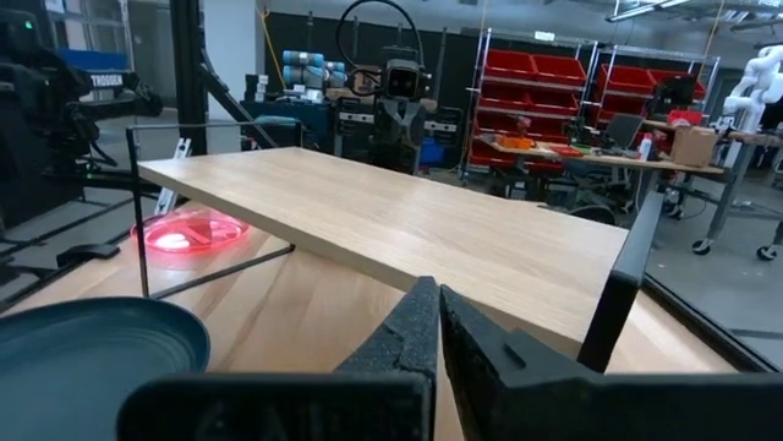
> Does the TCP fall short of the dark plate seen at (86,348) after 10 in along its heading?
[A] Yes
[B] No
[B] No
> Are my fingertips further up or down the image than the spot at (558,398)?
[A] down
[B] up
[B] up
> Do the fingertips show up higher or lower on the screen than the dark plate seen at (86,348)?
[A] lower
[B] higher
[B] higher
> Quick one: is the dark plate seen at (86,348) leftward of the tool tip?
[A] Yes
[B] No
[A] Yes
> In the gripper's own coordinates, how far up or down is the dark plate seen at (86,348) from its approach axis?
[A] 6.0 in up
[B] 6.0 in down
[B] 6.0 in down
